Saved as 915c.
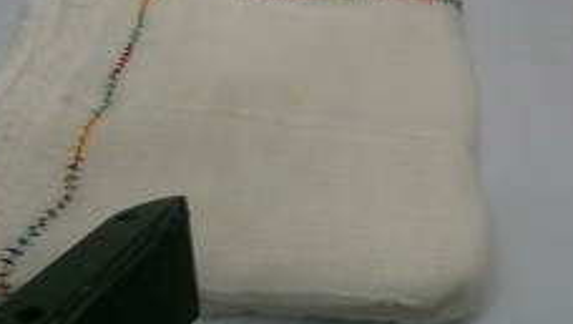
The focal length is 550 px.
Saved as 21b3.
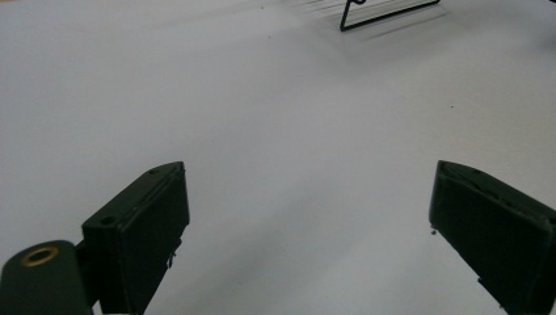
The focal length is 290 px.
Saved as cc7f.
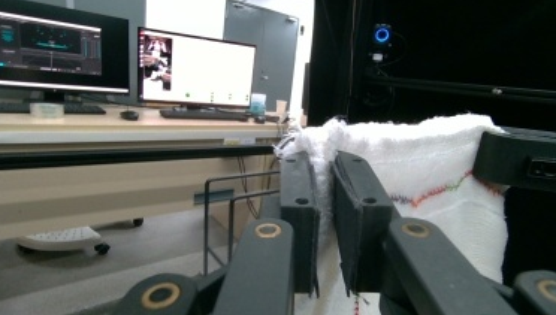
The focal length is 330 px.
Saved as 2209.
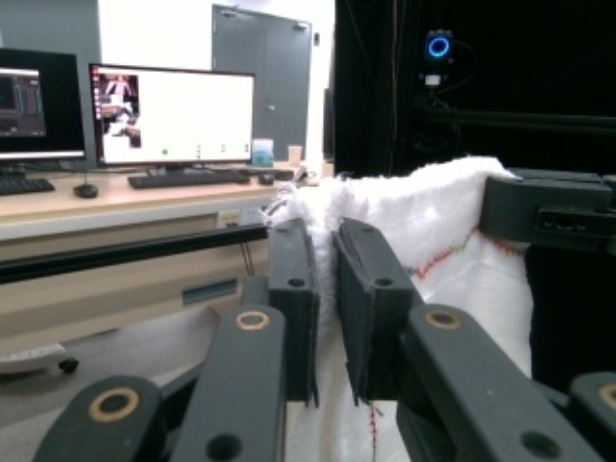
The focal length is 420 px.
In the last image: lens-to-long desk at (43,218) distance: 105 centimeters
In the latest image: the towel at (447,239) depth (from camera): 17 centimeters
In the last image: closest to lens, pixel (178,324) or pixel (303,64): Pixel (178,324)
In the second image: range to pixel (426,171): 20 centimeters
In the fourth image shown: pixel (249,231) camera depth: 110 centimeters
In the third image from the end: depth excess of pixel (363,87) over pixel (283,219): 9 centimeters
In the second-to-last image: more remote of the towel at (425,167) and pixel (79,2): Pixel (79,2)
